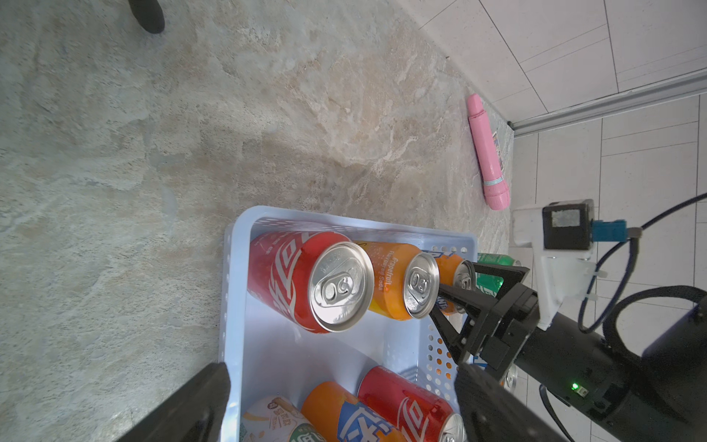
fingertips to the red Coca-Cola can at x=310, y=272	5.8 cm.
